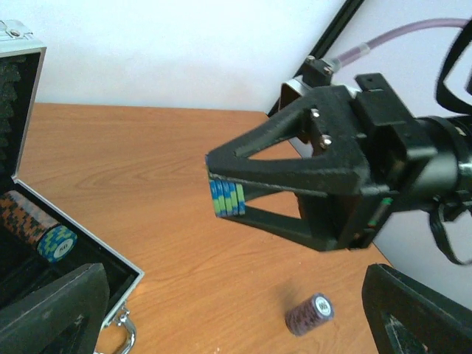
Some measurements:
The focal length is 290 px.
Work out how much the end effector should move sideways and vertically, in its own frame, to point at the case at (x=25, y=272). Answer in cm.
Move the gripper 23.2 cm left and 15.6 cm down.
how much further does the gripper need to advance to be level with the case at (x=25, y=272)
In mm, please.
Still 170 mm.
